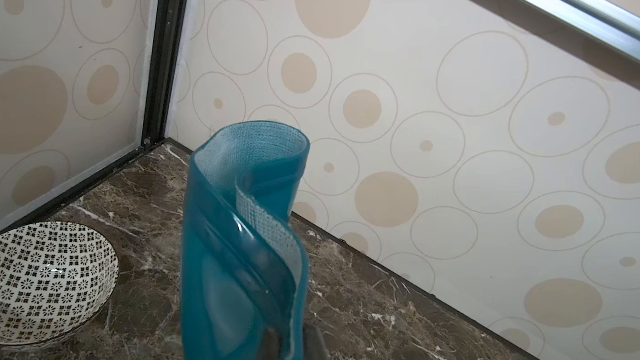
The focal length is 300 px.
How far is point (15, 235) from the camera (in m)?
0.29
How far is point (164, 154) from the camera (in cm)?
53.4
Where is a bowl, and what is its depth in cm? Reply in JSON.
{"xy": [31, 277], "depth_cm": 30.5}
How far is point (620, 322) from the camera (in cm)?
49.5
